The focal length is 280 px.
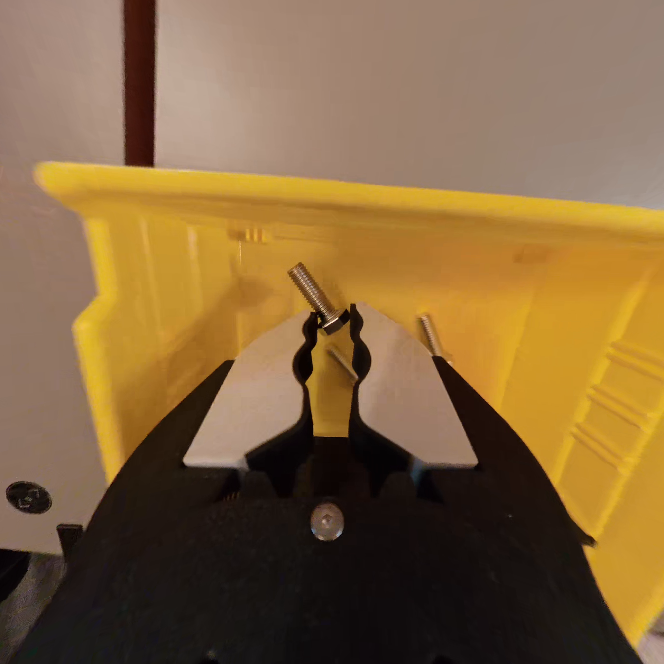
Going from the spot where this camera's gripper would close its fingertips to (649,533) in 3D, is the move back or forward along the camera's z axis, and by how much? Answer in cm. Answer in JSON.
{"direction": "back", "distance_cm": 2.6}

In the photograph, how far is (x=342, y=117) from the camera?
0.147 m

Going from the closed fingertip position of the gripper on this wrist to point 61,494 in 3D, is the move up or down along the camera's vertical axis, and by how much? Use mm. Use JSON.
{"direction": "down", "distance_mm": 139}

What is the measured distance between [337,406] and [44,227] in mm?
208

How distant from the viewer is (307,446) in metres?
0.079

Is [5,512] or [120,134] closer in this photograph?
[120,134]

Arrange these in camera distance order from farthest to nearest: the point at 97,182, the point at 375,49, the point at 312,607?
1. the point at 375,49
2. the point at 97,182
3. the point at 312,607

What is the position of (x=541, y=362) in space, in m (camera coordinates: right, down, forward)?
(0.127, 0.019, 0.169)

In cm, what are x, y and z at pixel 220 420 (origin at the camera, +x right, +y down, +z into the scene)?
(-3.0, 2.3, 7.4)

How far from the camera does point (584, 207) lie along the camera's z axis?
67 millimetres

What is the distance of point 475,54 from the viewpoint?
0.461 feet

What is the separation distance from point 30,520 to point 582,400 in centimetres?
40.7

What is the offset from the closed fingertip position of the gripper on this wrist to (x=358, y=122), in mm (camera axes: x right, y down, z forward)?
(16, -102, 4)

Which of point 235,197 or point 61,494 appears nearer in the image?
point 235,197

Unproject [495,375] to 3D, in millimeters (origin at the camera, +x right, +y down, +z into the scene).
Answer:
(113, 30, 193)

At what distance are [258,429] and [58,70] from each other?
0.205 metres

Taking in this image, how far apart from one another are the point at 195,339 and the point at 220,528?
9.1 cm

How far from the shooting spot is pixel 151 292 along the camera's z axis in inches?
3.72

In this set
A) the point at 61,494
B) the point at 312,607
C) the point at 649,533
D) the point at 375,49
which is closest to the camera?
the point at 312,607

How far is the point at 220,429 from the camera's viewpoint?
0.234 ft

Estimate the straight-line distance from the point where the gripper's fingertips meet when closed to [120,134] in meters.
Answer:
0.147

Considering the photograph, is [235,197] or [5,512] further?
[5,512]

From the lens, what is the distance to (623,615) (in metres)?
0.126

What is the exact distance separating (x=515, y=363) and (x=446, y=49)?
182 mm

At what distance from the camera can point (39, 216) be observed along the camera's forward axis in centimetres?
16.0

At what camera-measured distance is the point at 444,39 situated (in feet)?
0.453
